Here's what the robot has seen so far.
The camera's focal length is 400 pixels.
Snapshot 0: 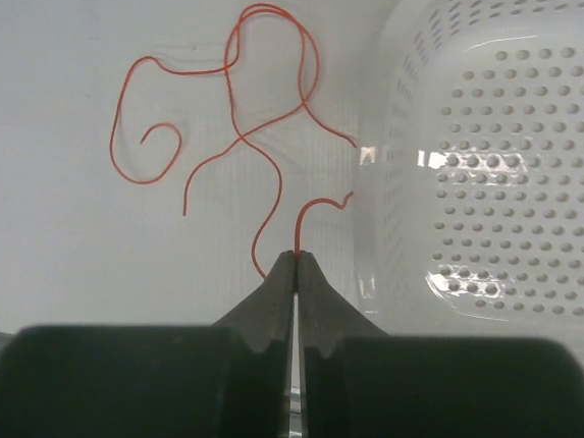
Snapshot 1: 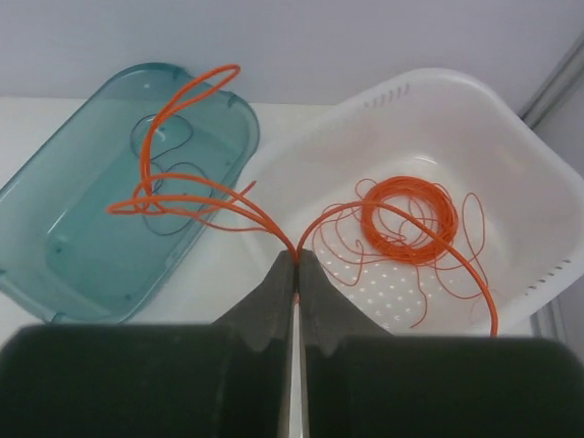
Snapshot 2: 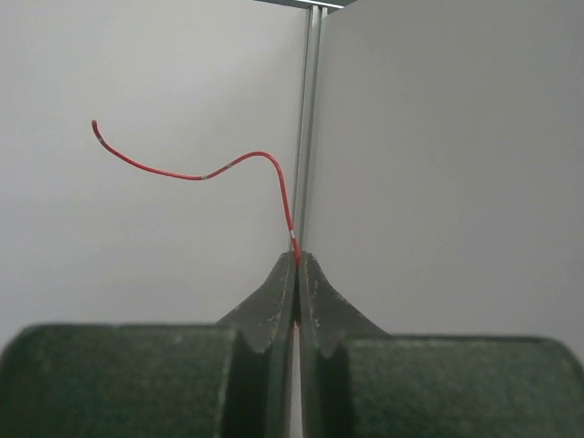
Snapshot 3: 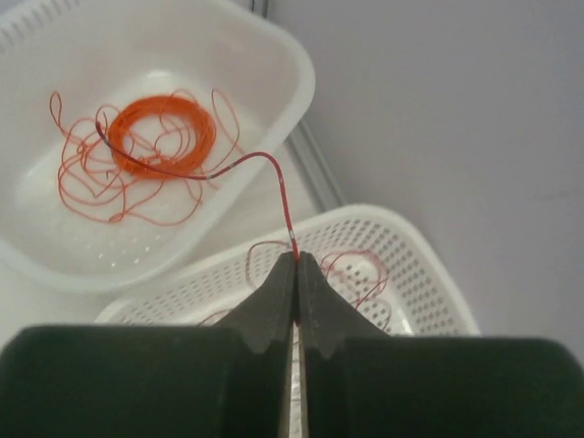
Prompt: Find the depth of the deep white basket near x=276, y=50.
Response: Close to 44.5 cm.

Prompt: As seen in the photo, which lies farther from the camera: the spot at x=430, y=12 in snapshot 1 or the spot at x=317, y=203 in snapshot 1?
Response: The spot at x=317, y=203 in snapshot 1 is farther.

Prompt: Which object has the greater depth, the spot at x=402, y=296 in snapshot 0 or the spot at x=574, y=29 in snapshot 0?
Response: The spot at x=402, y=296 in snapshot 0 sits farther back.

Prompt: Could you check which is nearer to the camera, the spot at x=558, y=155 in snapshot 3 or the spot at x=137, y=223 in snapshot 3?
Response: The spot at x=558, y=155 in snapshot 3.

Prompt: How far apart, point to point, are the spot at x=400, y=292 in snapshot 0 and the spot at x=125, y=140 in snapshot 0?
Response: Roughly 24.0 cm.

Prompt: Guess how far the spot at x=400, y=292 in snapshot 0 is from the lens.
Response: Depth: 28.3 cm.

